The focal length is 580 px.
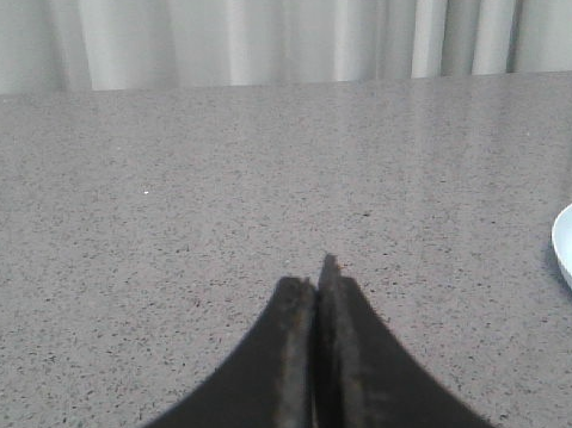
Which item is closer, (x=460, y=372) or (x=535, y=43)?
(x=460, y=372)

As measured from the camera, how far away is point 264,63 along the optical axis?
0.752 metres

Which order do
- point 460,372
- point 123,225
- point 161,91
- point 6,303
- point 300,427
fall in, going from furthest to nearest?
point 161,91 > point 123,225 > point 6,303 > point 460,372 > point 300,427

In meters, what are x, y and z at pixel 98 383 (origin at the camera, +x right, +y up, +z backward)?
(-0.100, -0.090, -0.326)

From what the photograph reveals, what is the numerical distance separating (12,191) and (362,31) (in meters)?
0.446

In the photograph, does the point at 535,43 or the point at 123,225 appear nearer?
the point at 123,225

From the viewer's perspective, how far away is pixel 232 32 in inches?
28.38

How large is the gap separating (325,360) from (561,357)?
0.892 feet

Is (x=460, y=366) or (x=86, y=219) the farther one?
(x=86, y=219)

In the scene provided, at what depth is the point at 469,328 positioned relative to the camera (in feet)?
1.138

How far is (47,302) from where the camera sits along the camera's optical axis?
1.269 ft

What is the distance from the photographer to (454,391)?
308 mm

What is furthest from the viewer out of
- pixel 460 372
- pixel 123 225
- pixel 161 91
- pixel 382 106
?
pixel 161 91

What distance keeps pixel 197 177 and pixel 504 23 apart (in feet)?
1.544

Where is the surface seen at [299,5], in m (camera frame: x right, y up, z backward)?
(0.016, 0.264, -0.729)

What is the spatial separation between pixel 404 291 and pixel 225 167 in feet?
0.766

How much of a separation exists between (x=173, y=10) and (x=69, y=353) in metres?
0.499

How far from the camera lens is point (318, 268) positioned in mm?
404

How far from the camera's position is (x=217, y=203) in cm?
48.9

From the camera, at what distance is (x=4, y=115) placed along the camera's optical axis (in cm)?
67.7

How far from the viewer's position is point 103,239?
44.8 centimetres

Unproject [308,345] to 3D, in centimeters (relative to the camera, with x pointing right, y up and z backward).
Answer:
(0.4, -2.1, -9.5)

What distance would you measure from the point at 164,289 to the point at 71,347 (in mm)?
66
